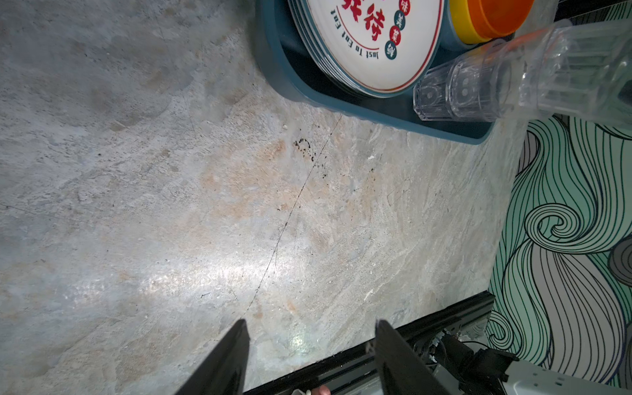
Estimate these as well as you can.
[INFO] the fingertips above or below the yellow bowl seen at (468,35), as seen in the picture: below
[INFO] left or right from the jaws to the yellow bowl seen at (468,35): right
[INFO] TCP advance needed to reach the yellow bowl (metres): 0.27
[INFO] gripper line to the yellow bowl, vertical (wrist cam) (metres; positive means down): -0.14
